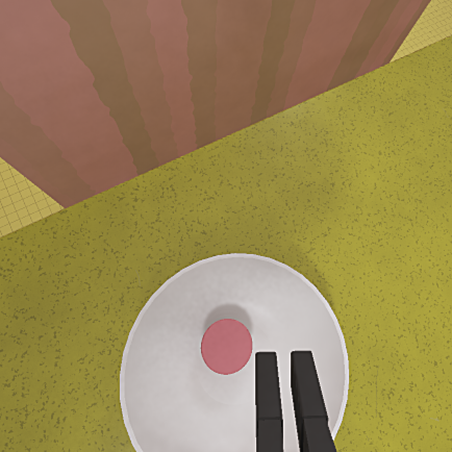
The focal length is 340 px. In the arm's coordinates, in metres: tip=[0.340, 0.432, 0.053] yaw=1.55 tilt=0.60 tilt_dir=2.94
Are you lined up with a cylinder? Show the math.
Cylinder: pixel (226, 346)
Going straight down, the gripper lands at: (249, 348)
Offset right in the image ≈ -0.018 m
Offset up in the image ≈ 0.002 m
Image right, in the arm's axes = (cos(yaw), sin(yaw)) = (cos(1.55), sin(1.55)) = (0.021, 1.000)
Image up, in the arm's axes = (-sin(yaw), cos(yaw)) = (-1.000, 0.021)
Move = offset right × image right + offset up × image up = -0.018 × (0.021, 1.000) + 0.002 × (-1.000, 0.021) = (-0.002, -0.018) m
Target = tip + move = (0.340, 0.432) + (-0.002, -0.018) = (0.338, 0.414) m
Distance to move = √((-0.002)² + (-0.018)²) = 0.018 m
Lined up (within 0.02 m)? 0.018 < 0.02, so yes
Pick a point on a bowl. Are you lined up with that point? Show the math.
Bowl: pixel (207, 400)
Going straight down, the gripper lands at: (249, 348)
Offset right in the image ≈ -0.031 m
Offset up in the image ≈ -0.039 m
Image right, in the arm's axes = (cos(yaw), sin(yaw)) = (cos(1.55), sin(1.55)) = (0.021, 1.000)
Image up, in the arm's axes = (-sin(yaw), cos(yaw)) = (-1.000, 0.021)
Move = offset right × image right + offset up × image up = -0.031 × (0.021, 1.000) + (-0.039) × (-1.000, 0.021) = (0.038, -0.032) m
Target = tip + move = (0.340, 0.432) + (0.038, -0.032) = (0.378, 0.400) m
Distance to move = √(0.038² + (-0.032)²) = 0.050 m
Lined up (within 0.02 m)? 0.050 ≥ 0.02, so no
